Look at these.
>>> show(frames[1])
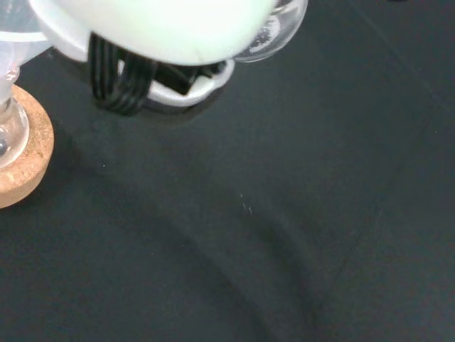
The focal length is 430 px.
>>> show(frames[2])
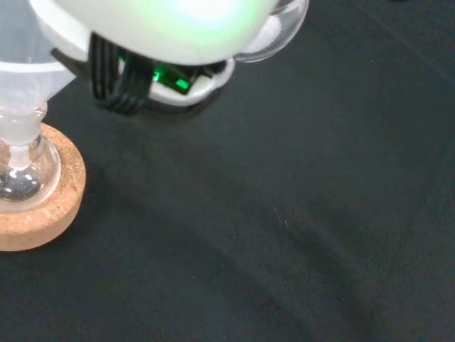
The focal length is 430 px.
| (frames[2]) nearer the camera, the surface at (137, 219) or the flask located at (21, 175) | the flask located at (21, 175) |
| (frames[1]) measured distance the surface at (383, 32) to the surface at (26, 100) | 465 millimeters |
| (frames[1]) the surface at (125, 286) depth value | 284 millimeters |
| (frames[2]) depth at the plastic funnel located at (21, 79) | 154 millimeters |
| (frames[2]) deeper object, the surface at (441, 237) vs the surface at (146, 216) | the surface at (441, 237) |
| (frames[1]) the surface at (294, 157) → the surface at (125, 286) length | 198 millimeters |
